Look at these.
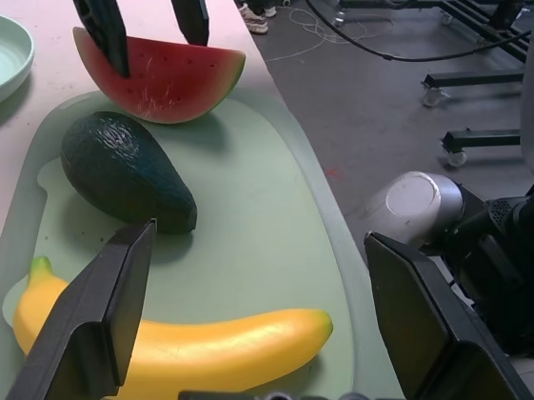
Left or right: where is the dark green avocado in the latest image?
Left
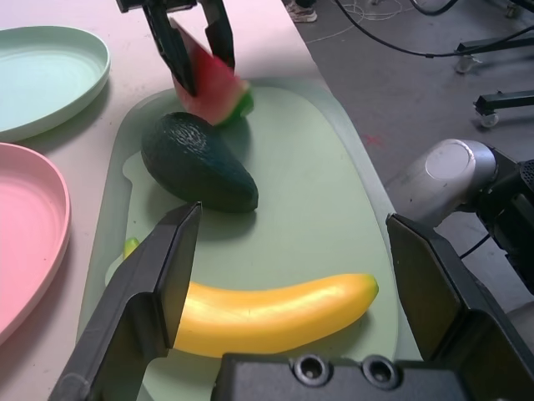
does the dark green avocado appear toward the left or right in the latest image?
Left
